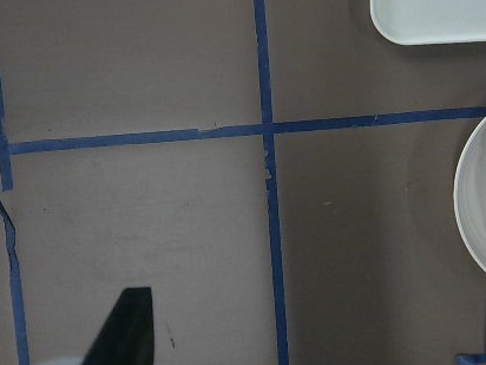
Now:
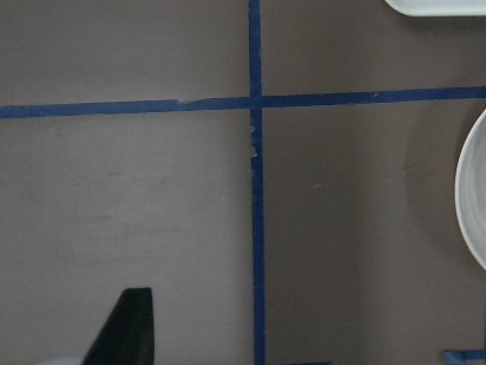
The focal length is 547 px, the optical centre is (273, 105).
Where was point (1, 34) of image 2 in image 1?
[41, 77]
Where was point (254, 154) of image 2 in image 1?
[268, 176]
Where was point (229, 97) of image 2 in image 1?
[244, 125]
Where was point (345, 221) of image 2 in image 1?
[354, 235]
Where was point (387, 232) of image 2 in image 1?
[393, 243]
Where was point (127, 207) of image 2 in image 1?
[155, 228]
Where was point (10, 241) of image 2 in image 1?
[50, 263]
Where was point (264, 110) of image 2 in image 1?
[276, 135]
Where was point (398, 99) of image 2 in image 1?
[397, 121]
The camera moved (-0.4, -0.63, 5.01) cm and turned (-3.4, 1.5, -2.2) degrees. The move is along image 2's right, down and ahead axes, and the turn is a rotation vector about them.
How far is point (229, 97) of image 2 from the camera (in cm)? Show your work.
Same point in image 1: (244, 125)
Lens distortion: small
Without the rotation = (244, 125) rotated by (3.4, -1.5, 2.2) degrees = (230, 91)
Disparity in y = 91 - 97 = -6 px, too small to triangulate
Depth by eye: about 45.5 cm
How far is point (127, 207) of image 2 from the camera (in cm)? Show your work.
Same point in image 1: (155, 228)
Lens distortion: small
Without the rotation = (155, 228) rotated by (3.4, -1.5, 2.2) degrees = (137, 190)
Disparity in y = 190 - 207 = -17 px
Pixels from centre = 190 - 105 = 85 px
Depth = (focal length * move down - pixels from centre * move ahead) / disparity = (547 * (-0.63) - 85 * 5.01) / (-17) = (-344.61 - 425.85) / (-17) = -770.46 / (-17) = 45.3 cm
